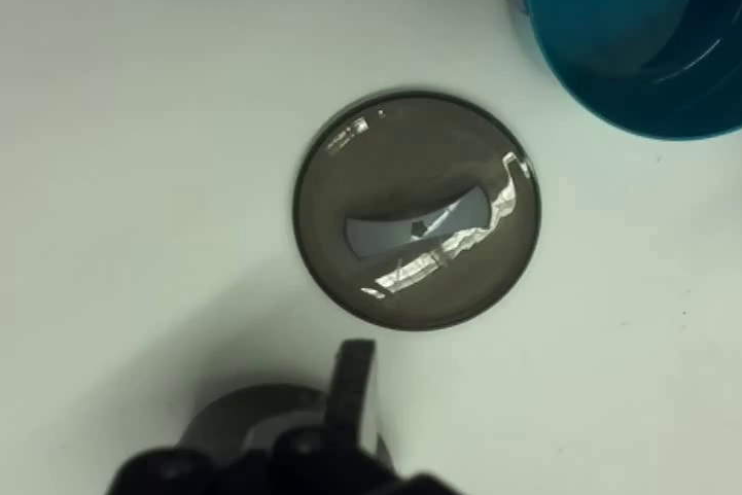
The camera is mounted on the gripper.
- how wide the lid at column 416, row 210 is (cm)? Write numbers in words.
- Eleven centimetres
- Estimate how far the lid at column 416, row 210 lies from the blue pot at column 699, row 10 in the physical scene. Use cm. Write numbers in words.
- Fifteen centimetres
